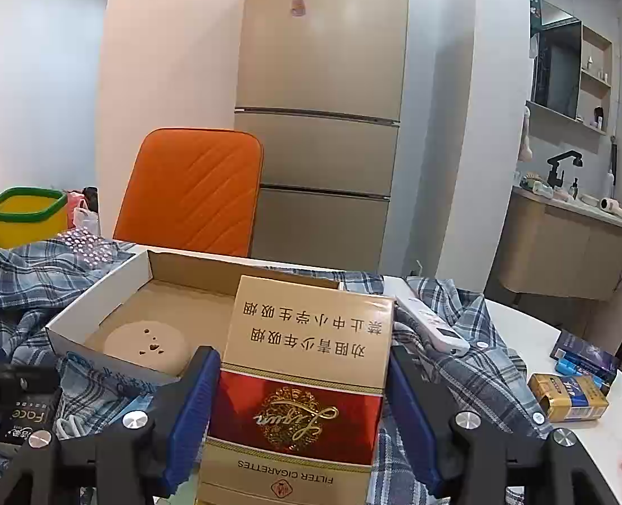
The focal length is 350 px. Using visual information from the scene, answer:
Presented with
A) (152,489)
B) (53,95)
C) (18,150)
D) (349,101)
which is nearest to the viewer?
(152,489)

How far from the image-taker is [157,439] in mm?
67

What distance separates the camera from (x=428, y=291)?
17.54 inches

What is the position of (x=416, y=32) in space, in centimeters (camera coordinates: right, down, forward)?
(49.8, -102.7, 132.7)

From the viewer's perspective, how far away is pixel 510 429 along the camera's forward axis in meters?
0.20

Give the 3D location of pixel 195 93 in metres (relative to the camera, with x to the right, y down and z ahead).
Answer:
(-0.543, -0.758, 1.455)

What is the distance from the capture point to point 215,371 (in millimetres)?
103

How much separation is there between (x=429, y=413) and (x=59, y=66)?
3.52m

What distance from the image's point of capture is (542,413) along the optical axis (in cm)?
23.2

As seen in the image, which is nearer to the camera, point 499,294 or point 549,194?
point 549,194

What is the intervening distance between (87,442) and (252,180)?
1.974ft

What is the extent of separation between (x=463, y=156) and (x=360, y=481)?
3.957 ft

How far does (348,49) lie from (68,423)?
1.10 metres

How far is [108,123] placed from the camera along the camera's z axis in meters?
1.50

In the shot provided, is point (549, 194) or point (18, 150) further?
point (18, 150)

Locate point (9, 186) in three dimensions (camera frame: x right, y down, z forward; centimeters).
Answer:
(-247.0, -57.0, 199.7)

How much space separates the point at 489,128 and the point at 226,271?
1093mm

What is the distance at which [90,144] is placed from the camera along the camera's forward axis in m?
2.82

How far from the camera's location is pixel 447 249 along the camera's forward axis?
4.031 feet

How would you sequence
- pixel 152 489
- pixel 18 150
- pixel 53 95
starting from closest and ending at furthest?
pixel 152 489 → pixel 18 150 → pixel 53 95

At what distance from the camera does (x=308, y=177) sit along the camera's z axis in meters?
1.08

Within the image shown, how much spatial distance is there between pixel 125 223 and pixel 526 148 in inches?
52.39
